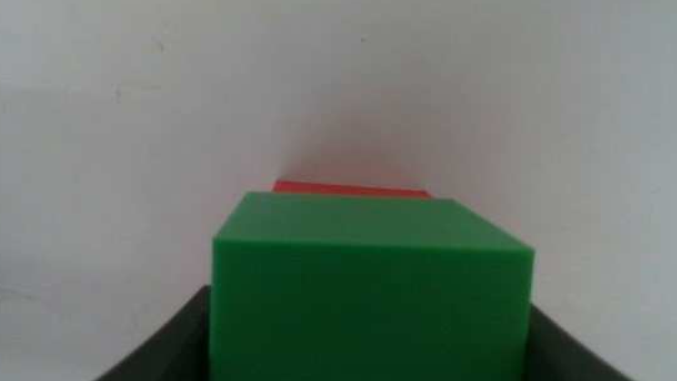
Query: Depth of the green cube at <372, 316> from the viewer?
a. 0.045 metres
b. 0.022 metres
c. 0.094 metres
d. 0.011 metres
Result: c. 0.094 metres
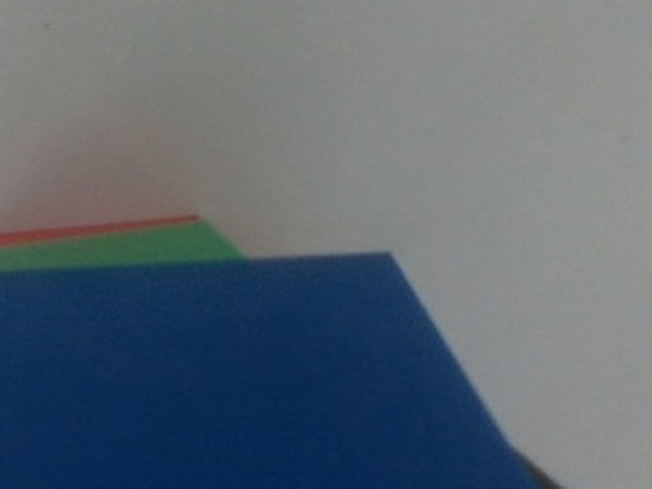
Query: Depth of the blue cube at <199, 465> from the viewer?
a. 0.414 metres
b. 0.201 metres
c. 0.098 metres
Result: c. 0.098 metres
